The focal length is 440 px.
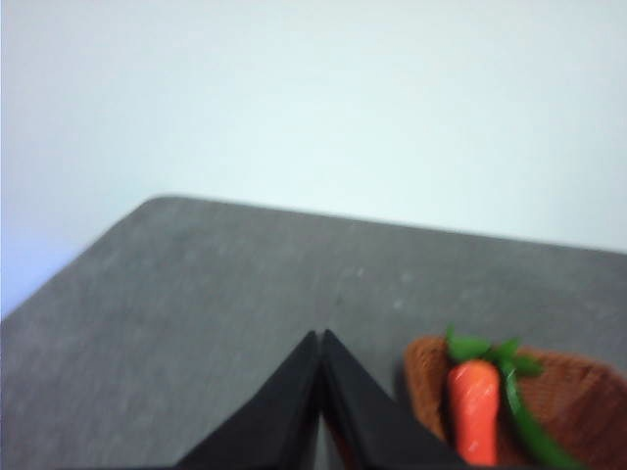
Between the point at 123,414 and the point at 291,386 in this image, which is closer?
the point at 291,386

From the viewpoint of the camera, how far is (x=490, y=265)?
699 mm

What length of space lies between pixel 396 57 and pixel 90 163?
54.6cm

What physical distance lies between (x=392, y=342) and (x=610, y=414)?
0.685 feet

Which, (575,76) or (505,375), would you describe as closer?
(505,375)

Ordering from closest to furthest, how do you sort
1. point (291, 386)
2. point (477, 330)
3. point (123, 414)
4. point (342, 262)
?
point (291, 386), point (123, 414), point (477, 330), point (342, 262)

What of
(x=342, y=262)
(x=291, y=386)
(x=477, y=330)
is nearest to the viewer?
(x=291, y=386)

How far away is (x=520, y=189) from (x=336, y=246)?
1.134 feet

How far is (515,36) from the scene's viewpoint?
678mm

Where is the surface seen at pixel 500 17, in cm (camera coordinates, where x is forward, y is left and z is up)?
(66.9, -26.0, 32.5)

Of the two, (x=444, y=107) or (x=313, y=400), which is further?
(x=444, y=107)

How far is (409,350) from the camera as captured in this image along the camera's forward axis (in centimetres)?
39.2

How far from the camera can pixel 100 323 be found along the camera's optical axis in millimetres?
469

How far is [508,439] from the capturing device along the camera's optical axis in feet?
1.218

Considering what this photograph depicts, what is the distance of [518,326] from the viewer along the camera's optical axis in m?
0.557

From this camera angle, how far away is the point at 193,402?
0.392 m

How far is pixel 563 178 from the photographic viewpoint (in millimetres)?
765

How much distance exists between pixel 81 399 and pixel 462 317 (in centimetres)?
42.2

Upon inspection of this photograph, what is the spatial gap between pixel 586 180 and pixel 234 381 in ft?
2.204

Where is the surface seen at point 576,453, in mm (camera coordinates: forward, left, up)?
(377, -212, -186)

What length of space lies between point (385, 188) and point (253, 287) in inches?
13.19

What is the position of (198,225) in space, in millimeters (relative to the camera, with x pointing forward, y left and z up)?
(708, 203, 14)

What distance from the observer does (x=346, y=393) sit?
0.296 ft
